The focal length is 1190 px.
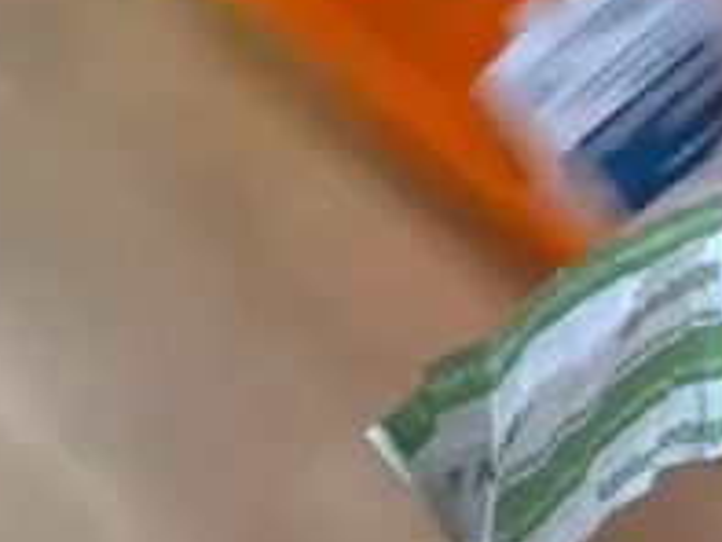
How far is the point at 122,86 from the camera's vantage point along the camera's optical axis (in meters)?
0.269

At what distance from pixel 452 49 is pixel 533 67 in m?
0.025

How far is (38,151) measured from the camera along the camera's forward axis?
0.266 metres

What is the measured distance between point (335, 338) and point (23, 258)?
0.233 feet

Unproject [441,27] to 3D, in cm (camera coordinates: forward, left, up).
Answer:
(25.6, -1.7, 5.0)

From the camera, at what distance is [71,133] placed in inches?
10.50

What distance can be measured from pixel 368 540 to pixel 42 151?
0.113 m

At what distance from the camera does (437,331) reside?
23.7cm

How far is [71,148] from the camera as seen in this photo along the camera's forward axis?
26.5 cm

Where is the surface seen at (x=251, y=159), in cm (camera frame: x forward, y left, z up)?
(25.7, 2.3, 2.3)

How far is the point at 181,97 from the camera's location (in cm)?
26.6

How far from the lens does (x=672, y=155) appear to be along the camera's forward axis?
22.6 centimetres

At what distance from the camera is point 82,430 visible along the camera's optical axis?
24.0 cm

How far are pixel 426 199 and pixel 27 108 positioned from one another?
0.093 m

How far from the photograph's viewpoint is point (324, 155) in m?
0.255

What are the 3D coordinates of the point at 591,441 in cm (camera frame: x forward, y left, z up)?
(11.2, -2.2, -1.6)
